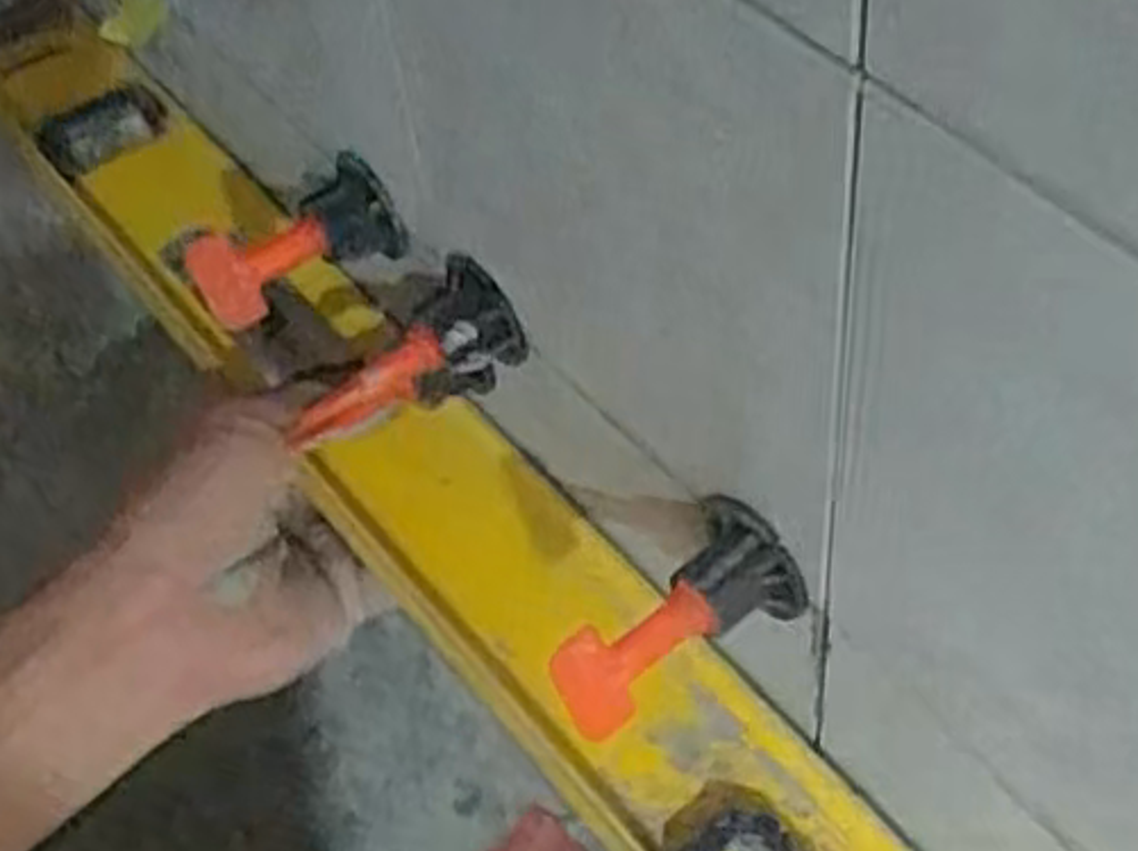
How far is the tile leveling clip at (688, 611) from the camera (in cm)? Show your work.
Endpoints: (552, 683), (781, 539)
Actual size ≈ 5.9 cm
Size in pixels = √((781 - 552)² + (683 - 539)²) = 271 px
Focal length ≈ 1450 px
Depth = focal length × actual size / size in pixels = 1450 × 5.9 / 271 = 31.6 cm
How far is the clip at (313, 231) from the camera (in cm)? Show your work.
Endpoints: (200, 299), (388, 193)
Actual size ≈ 6.2 cm
Size in pixels = √((388 - 200)² + (299 - 193)²) = 216 px
Depth = focal length × actual size / size in pixels = 1450 × 6.2 / 216 = 41.6 cm
